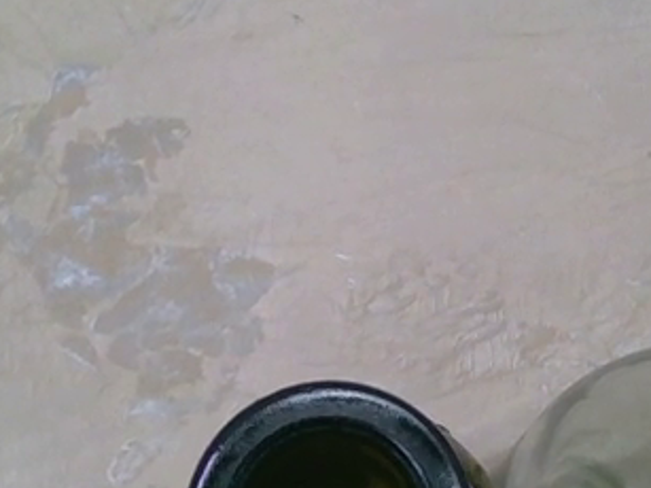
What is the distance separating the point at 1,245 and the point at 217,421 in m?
0.129

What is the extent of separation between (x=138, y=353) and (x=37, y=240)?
72 millimetres

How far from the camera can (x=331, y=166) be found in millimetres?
436

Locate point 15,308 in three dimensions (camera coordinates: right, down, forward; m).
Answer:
(-0.135, 0.029, 0.411)

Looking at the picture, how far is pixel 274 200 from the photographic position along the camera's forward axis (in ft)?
1.407

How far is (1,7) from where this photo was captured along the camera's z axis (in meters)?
0.474

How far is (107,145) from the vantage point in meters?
0.442

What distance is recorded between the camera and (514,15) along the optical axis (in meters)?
0.467

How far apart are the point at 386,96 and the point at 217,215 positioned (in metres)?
0.101

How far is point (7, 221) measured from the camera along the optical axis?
42.8 cm

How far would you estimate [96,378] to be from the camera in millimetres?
397

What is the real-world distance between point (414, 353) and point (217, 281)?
0.094 meters

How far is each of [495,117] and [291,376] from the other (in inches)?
6.28

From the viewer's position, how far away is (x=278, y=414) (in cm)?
11.3

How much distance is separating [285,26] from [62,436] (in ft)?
0.730

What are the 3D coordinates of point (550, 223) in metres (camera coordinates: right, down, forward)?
(0.105, -0.009, 0.421)

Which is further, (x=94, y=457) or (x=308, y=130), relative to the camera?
(x=308, y=130)

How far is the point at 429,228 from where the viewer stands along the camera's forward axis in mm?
422

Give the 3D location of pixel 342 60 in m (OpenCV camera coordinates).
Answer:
(0.009, -0.088, 0.458)
